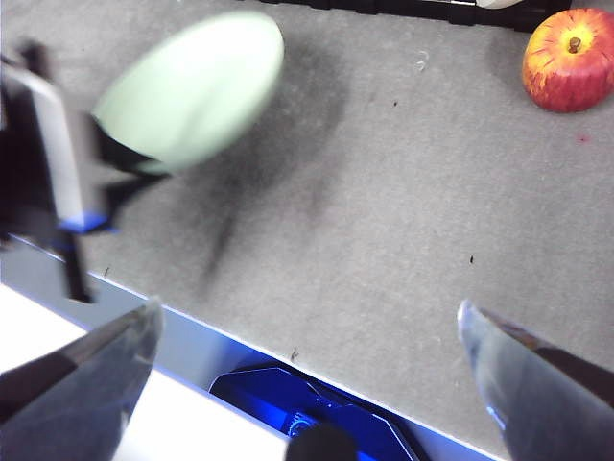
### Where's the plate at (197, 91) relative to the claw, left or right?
Left.

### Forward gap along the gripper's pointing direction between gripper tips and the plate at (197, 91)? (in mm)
355 mm.

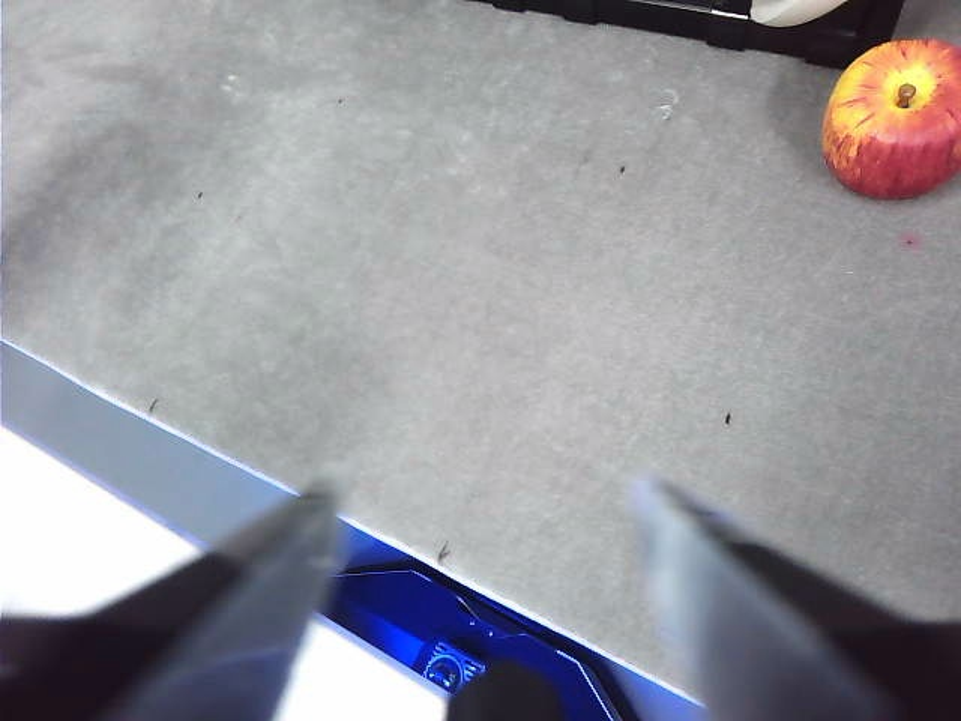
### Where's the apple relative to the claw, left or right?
Right.

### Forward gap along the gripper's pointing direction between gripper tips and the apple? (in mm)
237 mm.

